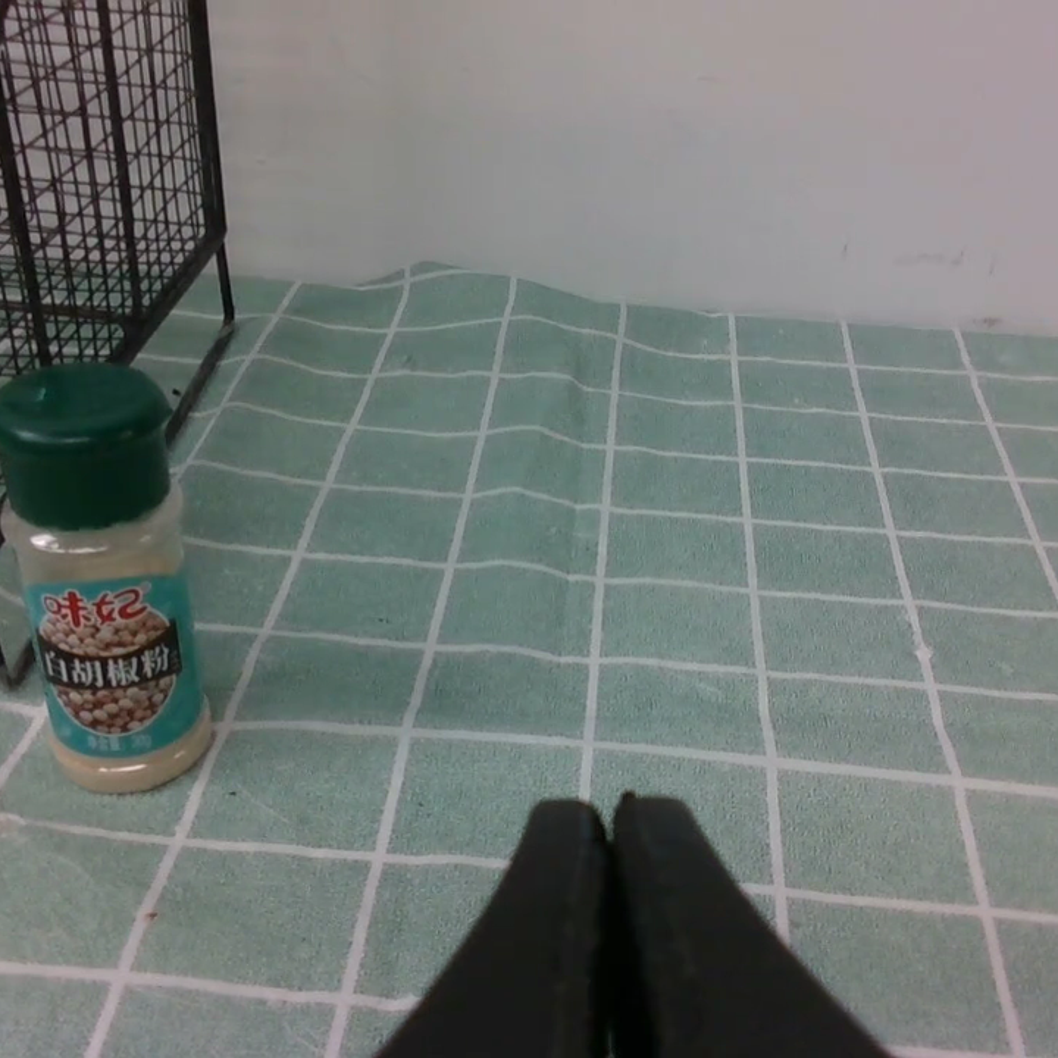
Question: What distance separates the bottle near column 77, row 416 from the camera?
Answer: 28.5 cm

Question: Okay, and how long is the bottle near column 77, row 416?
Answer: 10.7 cm

